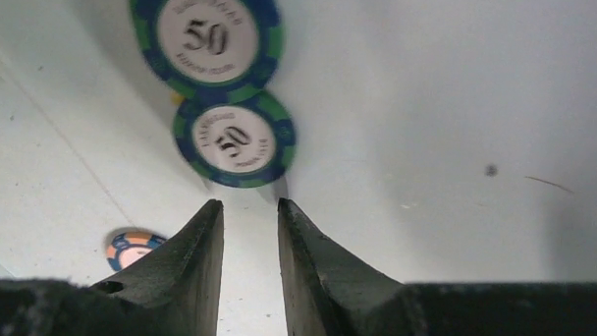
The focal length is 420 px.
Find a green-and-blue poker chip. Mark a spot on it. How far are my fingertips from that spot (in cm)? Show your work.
Where the fingertips would meet: pixel (250, 209), depth ≈ 14.9 cm
Green-and-blue poker chip: pixel (235, 137), depth ≈ 13.5 cm
Ahead = object depth - fingertip depth = 13.5 - 14.9 = -1.4 cm
Right of the fingertips ≈ -0.5 cm
Down from the fingertips ≈ -2.5 cm
Straight-line distance = √(ahead² + right² + down²) = √((-1.4)² + (-0.5)² + (-2.5)²) = 2.9 cm
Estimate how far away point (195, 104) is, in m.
0.128
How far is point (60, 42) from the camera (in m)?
0.126
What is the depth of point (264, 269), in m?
0.178
